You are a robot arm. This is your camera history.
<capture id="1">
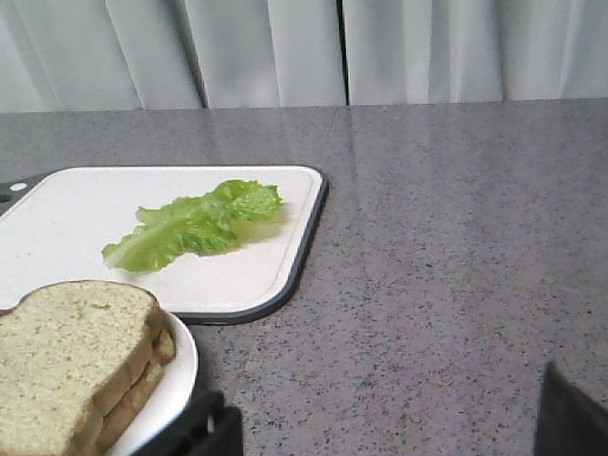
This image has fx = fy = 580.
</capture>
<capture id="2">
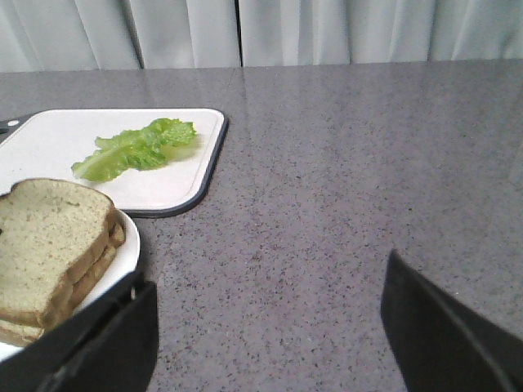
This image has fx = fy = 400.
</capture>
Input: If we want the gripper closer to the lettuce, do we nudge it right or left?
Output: left
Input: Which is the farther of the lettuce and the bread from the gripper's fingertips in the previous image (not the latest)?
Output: lettuce
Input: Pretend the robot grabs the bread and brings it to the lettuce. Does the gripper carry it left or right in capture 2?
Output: right
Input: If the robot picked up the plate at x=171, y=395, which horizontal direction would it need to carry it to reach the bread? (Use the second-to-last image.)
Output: left
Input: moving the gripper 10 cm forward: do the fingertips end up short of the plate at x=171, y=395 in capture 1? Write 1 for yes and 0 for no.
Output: 1
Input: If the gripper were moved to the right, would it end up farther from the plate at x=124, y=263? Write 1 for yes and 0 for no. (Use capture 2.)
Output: 1
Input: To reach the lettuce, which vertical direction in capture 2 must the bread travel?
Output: up
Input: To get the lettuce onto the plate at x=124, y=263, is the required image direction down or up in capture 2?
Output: down
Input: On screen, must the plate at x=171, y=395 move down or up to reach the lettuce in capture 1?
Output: up
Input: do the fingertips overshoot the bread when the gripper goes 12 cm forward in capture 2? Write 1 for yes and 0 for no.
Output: 0
